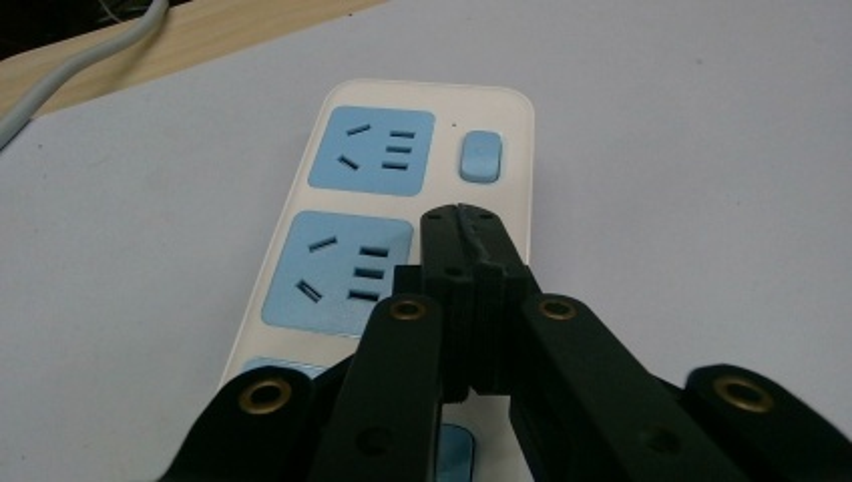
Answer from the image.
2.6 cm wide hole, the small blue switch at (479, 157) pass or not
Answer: Yes
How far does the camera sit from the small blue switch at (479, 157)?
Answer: 127 mm
